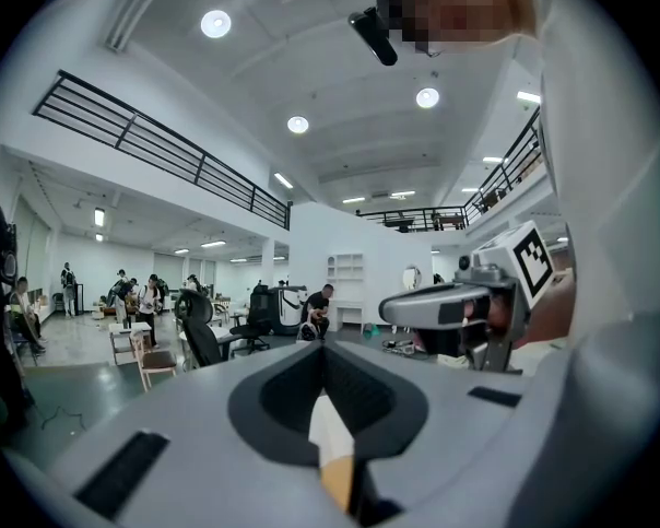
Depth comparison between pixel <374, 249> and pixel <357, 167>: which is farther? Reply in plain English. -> Pixel <357, 167>.
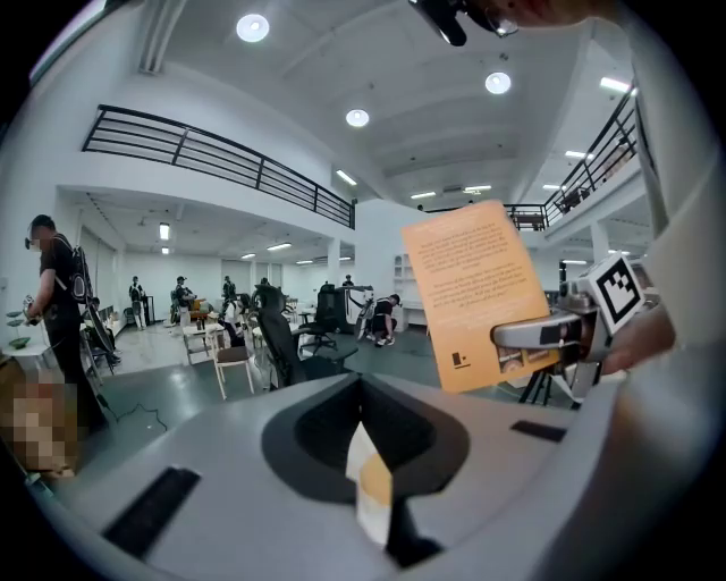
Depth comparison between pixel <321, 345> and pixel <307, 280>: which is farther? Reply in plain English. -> Pixel <307, 280>.
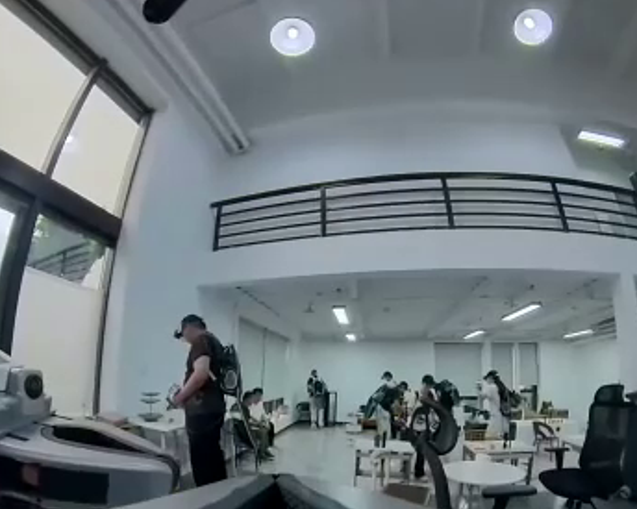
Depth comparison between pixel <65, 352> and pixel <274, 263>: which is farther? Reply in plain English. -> Pixel <274, 263>.
